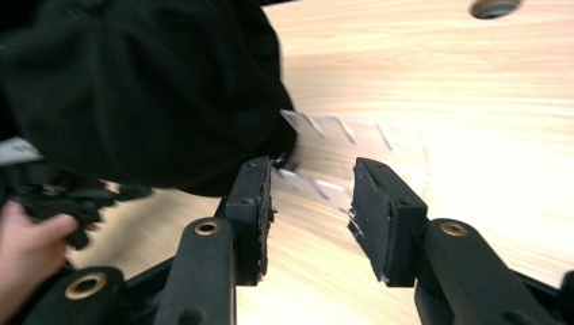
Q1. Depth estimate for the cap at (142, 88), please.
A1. 20.8 cm

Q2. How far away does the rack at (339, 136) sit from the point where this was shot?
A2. 31.4 cm

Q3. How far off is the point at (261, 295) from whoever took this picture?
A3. 29.2 cm

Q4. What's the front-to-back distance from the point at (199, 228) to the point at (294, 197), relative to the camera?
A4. 26.7 cm

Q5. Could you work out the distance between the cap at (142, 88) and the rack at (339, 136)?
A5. 19.1 cm

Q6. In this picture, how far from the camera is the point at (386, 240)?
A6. 7.8 cm

